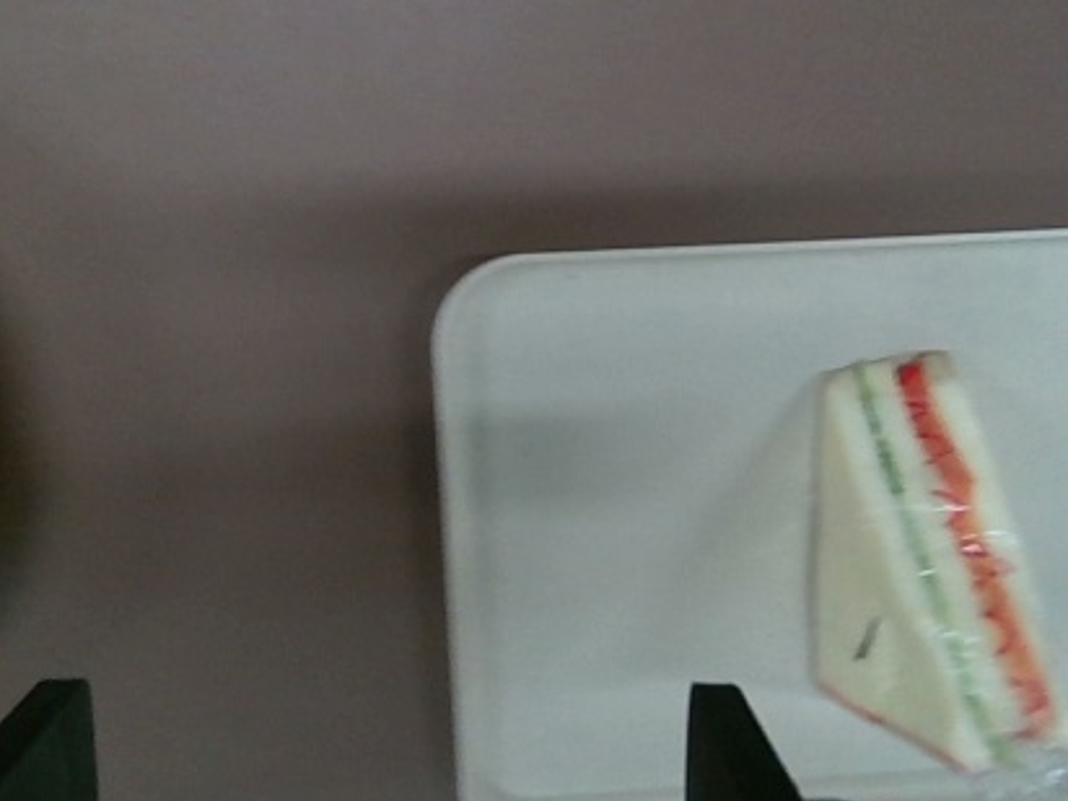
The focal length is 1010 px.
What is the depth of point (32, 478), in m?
0.392
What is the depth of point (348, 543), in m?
0.406
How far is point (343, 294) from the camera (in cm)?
37.6
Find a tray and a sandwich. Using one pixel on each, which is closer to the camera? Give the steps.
Tray: pixel (623, 511), depth ≈ 40.5 cm
Sandwich: pixel (929, 561), depth ≈ 34.5 cm
Compare the depths: 34.5 < 40.5
Answer: sandwich
